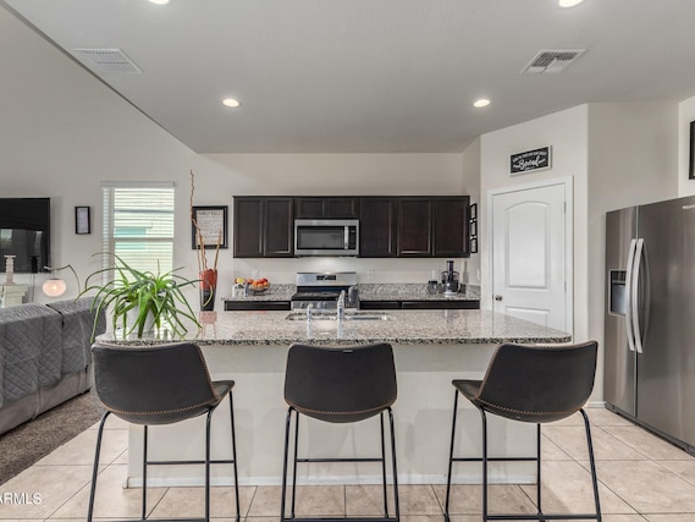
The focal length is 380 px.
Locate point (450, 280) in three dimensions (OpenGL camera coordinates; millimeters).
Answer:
(1218, -232, -4573)

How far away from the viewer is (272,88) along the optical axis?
2979mm

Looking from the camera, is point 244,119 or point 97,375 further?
point 244,119

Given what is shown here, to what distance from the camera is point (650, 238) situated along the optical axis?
2774 mm

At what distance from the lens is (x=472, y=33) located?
7.35 feet

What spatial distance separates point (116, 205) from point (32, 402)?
273 centimetres

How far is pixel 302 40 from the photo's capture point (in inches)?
91.6

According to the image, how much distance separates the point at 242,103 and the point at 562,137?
2846 millimetres

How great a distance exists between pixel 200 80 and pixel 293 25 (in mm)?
1027

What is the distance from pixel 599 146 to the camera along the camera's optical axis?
3.31m

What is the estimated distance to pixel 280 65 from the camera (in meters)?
2.62

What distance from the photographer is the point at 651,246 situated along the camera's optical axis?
276 centimetres

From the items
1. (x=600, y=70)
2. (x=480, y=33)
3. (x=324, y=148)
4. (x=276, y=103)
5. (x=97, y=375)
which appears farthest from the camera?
(x=324, y=148)

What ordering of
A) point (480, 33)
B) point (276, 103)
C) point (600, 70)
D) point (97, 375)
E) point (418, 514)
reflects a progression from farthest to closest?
point (276, 103) > point (600, 70) > point (480, 33) > point (418, 514) > point (97, 375)

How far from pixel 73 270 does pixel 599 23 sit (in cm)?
583

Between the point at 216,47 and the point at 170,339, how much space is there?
1795 millimetres

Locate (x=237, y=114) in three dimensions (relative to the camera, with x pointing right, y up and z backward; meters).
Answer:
(-1.01, 1.34, -3.52)

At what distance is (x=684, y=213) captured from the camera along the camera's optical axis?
98.6 inches

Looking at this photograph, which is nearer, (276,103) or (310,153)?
(276,103)

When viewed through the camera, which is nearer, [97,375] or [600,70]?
[97,375]

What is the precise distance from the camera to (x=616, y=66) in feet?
8.73

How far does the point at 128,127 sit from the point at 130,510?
14.9 feet

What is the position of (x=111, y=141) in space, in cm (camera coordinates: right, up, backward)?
(-302, 153, -492)
